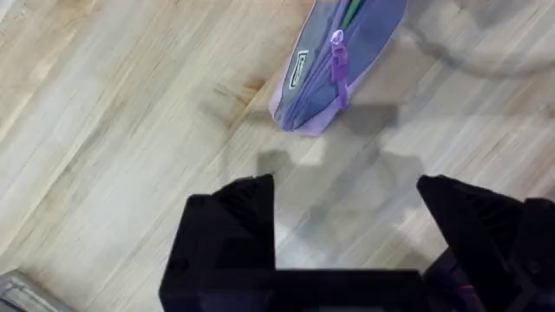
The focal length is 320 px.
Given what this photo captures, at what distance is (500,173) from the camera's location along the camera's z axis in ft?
1.171

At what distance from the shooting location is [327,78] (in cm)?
29.3

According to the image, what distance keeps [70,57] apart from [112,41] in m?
0.060

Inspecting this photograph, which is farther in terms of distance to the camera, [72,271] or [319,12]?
[72,271]

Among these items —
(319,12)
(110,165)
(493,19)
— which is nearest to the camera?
(319,12)

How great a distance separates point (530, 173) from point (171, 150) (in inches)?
16.52

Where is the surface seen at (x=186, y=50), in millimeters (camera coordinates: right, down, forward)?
(-109, -132, 385)

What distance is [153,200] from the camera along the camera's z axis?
40.4 cm

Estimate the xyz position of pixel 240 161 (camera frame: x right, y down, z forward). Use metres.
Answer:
(-0.042, 0.003, 0.388)

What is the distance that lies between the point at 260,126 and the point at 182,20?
0.159 m

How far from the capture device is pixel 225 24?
37.8 centimetres

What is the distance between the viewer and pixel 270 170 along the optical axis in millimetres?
385

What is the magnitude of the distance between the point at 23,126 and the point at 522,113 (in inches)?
23.96

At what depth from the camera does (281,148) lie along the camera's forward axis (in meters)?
0.382

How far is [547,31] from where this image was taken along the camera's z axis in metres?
0.342

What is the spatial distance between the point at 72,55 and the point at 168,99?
13.8cm

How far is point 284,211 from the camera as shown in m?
0.387

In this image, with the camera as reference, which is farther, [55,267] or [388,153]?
[55,267]

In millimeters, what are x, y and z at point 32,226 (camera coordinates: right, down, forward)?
(-327, 91, 425)

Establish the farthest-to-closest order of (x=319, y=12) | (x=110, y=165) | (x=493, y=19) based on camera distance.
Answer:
(x=110, y=165) > (x=493, y=19) > (x=319, y=12)

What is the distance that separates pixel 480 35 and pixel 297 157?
244mm

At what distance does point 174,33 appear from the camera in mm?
385

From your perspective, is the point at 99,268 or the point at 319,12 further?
the point at 99,268
